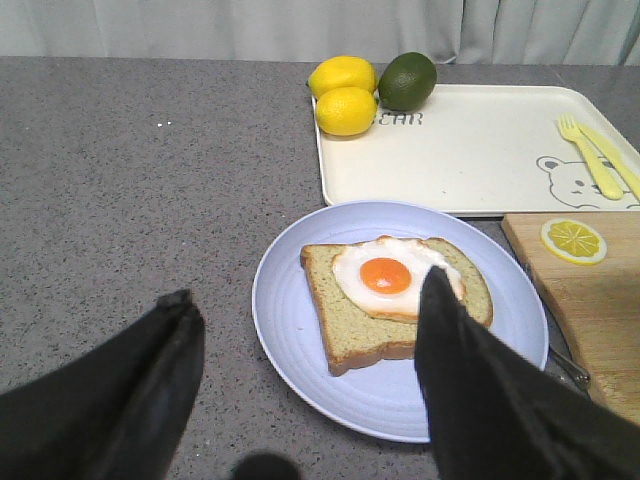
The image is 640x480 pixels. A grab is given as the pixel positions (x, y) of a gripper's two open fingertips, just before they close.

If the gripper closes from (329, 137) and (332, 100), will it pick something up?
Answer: Yes

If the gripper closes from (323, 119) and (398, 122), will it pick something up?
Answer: No

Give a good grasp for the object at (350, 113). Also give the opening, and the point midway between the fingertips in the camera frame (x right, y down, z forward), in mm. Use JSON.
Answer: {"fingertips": [[308, 118], [383, 119]], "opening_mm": 89, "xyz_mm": [30, -118, 583]}

